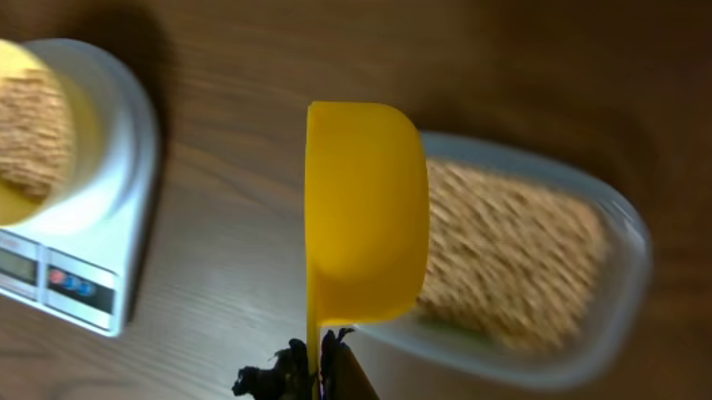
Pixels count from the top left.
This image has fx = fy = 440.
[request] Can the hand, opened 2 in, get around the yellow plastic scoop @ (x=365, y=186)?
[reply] Yes.
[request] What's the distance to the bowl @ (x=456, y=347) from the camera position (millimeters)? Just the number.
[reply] 250
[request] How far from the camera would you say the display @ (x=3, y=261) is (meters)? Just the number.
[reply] 0.371
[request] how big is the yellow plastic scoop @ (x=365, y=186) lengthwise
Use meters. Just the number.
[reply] 0.054
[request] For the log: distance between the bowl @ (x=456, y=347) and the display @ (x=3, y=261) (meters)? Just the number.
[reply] 0.364
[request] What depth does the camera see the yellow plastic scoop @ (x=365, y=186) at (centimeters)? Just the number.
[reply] 10.1
